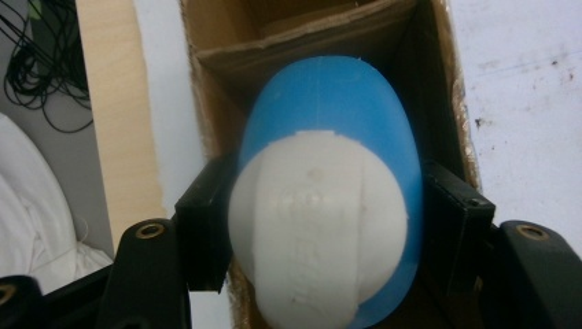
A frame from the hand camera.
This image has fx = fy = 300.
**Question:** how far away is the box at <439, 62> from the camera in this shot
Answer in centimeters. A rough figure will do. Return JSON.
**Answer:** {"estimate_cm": 11}

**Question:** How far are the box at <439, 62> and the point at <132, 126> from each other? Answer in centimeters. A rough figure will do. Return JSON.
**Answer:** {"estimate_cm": 32}

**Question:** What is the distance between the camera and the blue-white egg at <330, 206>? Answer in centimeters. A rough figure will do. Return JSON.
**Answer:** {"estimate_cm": 6}

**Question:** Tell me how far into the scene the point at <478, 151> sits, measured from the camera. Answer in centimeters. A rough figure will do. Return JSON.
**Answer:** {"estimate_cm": 25}

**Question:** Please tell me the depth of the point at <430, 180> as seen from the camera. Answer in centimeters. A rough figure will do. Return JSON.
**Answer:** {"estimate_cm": 8}

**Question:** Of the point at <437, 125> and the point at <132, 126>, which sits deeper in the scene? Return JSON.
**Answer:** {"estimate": "point at <132, 126>"}

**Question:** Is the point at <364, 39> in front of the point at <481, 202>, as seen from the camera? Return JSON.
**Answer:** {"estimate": false}

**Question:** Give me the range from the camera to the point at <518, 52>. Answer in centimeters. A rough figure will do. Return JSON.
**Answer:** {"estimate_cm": 25}

